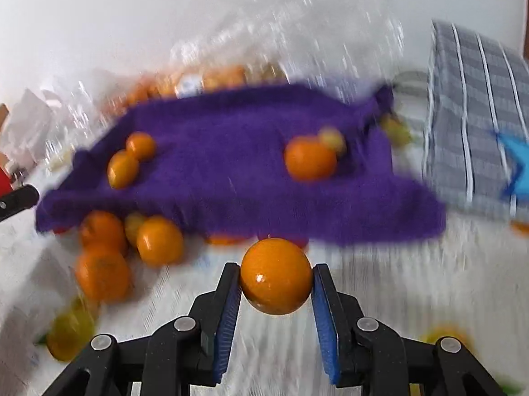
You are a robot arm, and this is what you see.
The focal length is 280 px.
Horizontally, relative to the round orange at (x=275, y=275), is the grey checked cushion at (x=471, y=112) left or right in the picture? Answer: right
Toward the grey checked cushion at (x=471, y=112) in the image: is the round orange at (x=275, y=275) moved up or down? Answer: up
If the robot picked up the grey checked cushion at (x=471, y=112) and carried it to the round orange at (x=275, y=275), would that object end up farther from the camera or closer to it than where it started? Answer: closer
Quick one: the round orange at (x=275, y=275) wider than 1 cm? Answer: Yes.
